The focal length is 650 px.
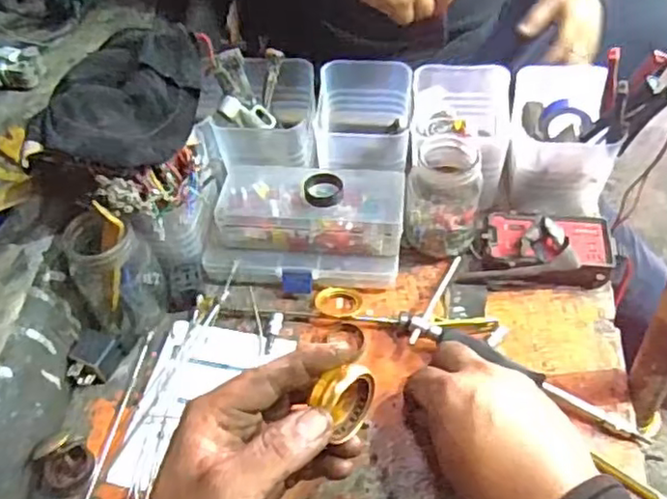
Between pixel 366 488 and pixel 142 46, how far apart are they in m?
0.384

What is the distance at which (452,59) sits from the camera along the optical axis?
85.6 centimetres

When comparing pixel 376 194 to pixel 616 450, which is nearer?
pixel 616 450

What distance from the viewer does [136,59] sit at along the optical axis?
51.6 cm

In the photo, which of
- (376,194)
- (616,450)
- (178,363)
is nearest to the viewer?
(616,450)

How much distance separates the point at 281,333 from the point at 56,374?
0.586ft

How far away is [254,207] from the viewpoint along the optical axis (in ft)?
1.897

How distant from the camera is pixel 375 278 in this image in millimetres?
571

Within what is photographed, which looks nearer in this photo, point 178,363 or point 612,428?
point 612,428

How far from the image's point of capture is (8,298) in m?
0.497

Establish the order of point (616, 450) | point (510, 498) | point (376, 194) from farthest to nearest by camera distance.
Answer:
point (376, 194) → point (616, 450) → point (510, 498)

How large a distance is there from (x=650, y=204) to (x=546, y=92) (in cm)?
78.9

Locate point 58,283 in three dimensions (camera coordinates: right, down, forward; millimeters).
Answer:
(-218, 27, 518)

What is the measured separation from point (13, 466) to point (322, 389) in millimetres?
255

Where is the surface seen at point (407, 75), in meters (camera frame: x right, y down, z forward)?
(0.071, -0.166, 0.622)

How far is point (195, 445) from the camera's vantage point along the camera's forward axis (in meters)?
0.343

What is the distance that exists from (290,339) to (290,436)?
219mm

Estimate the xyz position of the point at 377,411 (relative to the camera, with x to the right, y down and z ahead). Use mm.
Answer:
(34, 126, 506)

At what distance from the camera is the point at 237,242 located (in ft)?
1.875

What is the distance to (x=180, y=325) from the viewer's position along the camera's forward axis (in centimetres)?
55.1

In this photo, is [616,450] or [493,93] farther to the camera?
[493,93]

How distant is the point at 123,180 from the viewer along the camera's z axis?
49.4 cm

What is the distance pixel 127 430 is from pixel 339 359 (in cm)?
22.6
